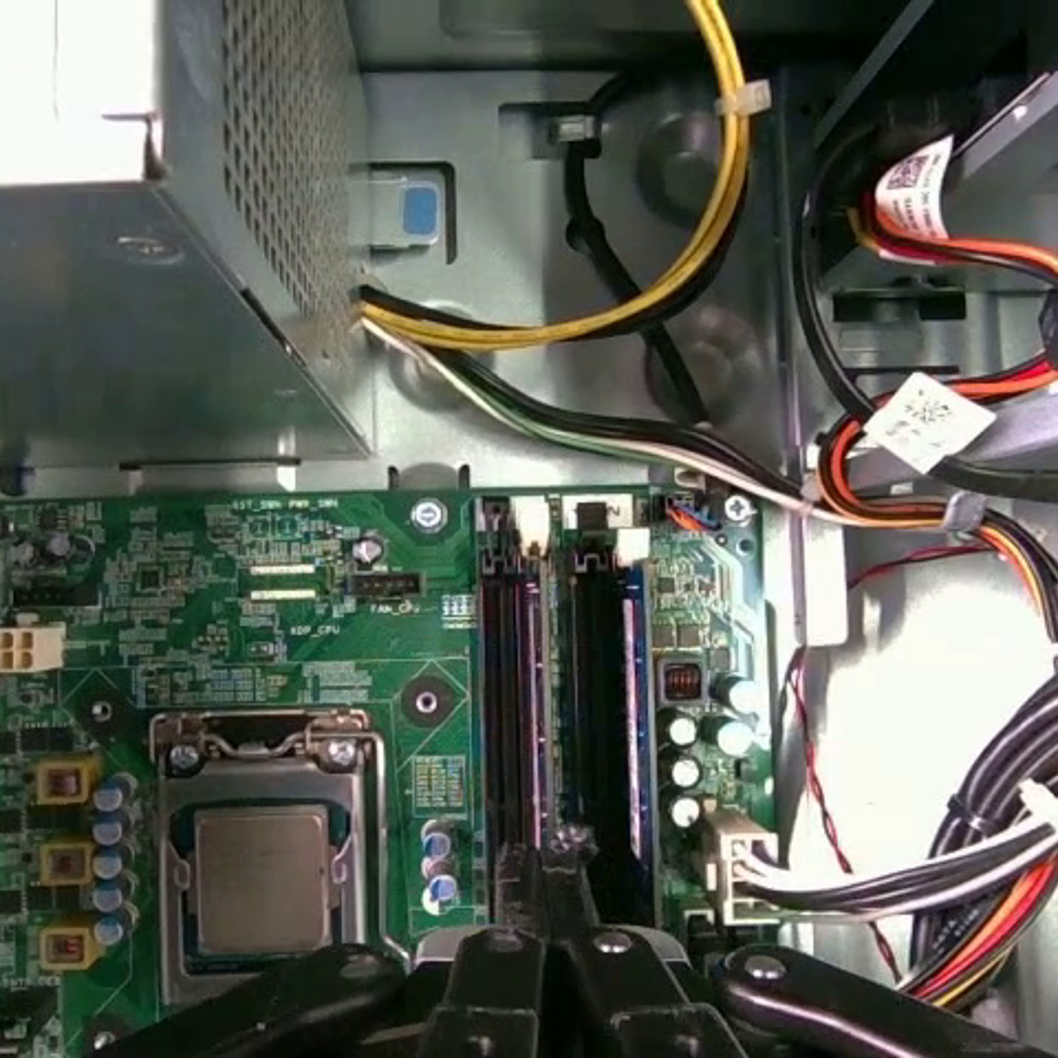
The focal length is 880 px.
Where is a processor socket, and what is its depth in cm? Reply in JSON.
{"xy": [258, 847], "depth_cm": 19.5}
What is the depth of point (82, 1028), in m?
0.197
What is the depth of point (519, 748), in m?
0.200
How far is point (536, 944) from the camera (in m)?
0.105
